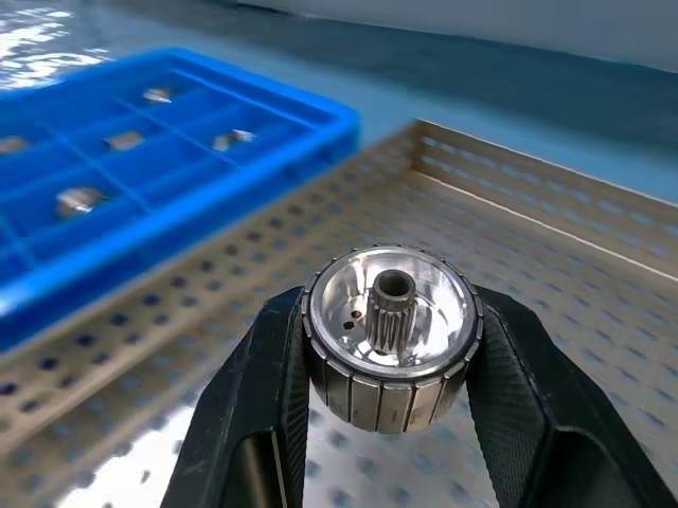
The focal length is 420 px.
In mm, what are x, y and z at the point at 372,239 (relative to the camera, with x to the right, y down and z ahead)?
(25, -10, 265)

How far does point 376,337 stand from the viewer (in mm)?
81

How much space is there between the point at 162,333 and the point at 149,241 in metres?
0.045

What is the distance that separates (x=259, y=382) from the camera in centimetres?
6.4

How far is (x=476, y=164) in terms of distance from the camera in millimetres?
287

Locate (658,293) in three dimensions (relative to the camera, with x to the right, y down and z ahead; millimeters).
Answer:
(174, 21, 221)

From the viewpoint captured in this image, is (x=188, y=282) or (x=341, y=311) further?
(x=188, y=282)

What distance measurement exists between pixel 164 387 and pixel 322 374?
142 millimetres

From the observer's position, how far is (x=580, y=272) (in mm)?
236

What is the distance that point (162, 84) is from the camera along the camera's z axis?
1.247 ft

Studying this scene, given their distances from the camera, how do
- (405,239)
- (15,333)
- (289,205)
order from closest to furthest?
(15,333), (289,205), (405,239)

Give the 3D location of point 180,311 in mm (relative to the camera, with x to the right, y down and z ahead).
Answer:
(-73, 27, 200)

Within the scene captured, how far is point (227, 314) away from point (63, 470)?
0.094m

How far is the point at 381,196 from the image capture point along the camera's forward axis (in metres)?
0.288

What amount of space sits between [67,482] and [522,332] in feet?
0.599

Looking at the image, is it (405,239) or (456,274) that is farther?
(405,239)

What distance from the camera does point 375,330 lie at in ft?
0.264

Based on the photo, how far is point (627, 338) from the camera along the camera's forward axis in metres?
0.202

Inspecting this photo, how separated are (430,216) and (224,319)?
14.9 centimetres

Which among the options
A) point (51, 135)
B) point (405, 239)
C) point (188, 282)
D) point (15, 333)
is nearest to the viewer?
point (15, 333)

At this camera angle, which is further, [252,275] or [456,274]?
[252,275]

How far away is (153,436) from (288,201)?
129 millimetres

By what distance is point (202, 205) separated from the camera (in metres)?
0.199
